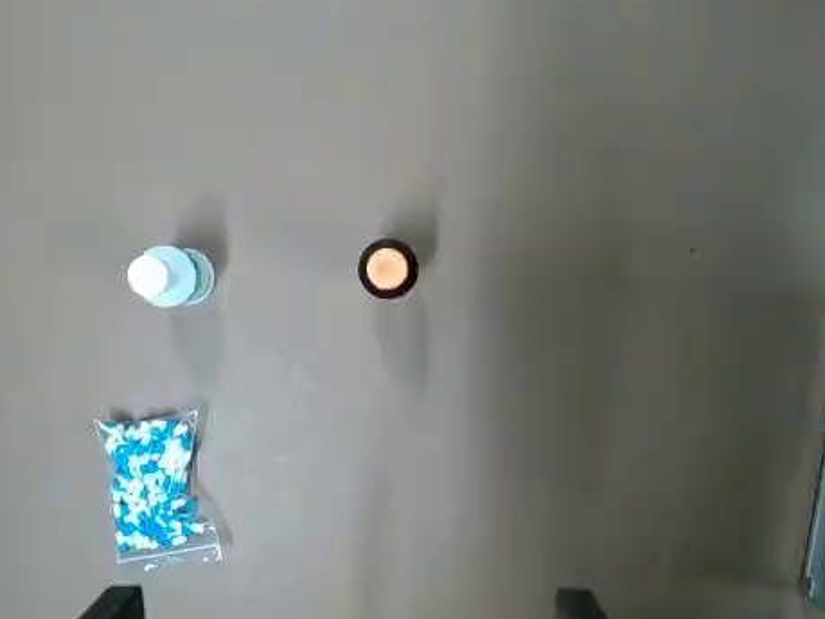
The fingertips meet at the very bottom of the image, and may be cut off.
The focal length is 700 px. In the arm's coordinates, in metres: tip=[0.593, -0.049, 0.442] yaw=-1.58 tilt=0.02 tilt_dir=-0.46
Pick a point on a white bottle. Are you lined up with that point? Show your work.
White bottle: at (169, 274)
Going straight down, the gripper lands at: (385, 376)
Error right in the image ≈ -0.155 m
Error up in the image ≈ 0.087 m
Image right, in the arm's axes = (cos(yaw), sin(yaw)) = (cos(-1.58), sin(-1.58)) = (-0.009, -1.000)
Image up, in the arm's axes = (-sin(yaw), cos(yaw)) = (1.000, -0.009)
Move = error right × image right + error up × image up = -0.155 × (-0.009, -1.000) + 0.087 × (1.000, -0.009) = (0.088, 0.154) m
New position = tip + move = (0.593, -0.049) + (0.088, 0.154) = (0.681, 0.105) m
Distance to move = √(0.088² + 0.154²) = 0.177 m
Lined up (within 0.02 m)? 0.177 ≥ 0.02, so no
